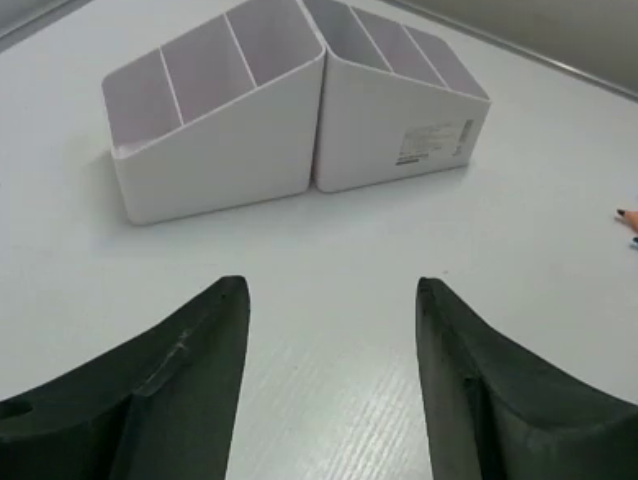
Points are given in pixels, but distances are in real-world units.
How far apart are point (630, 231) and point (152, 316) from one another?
38.4 cm

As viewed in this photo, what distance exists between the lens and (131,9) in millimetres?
663

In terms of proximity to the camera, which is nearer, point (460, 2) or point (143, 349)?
point (143, 349)

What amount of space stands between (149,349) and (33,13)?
0.681 meters

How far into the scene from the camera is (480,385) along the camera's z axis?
8.3 centimetres

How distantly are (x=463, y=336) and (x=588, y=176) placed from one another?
51.0 centimetres

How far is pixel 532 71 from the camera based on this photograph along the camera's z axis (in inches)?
25.84

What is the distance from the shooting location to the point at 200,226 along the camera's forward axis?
1.597 feet

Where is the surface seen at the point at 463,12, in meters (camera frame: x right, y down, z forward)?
(0.178, -0.279, 0.766)

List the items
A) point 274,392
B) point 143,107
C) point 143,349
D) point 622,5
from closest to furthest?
point 143,349 < point 274,392 < point 143,107 < point 622,5

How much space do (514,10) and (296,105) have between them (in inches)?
16.57

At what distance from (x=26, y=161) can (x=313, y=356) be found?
0.922 ft

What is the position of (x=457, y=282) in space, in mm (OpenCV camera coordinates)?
(103, 31, 472)

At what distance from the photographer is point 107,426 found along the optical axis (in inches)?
2.79

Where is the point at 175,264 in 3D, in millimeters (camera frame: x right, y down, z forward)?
(-101, 17, 463)

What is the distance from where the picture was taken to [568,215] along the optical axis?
526mm

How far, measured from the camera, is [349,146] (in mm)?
483

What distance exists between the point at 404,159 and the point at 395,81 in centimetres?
8.6

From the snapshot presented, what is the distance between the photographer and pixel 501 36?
76.3 cm

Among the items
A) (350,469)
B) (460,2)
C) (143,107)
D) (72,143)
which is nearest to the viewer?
(350,469)

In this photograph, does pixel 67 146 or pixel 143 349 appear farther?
pixel 67 146

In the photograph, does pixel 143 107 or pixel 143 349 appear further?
pixel 143 107

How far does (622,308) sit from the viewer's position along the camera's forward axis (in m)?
0.467
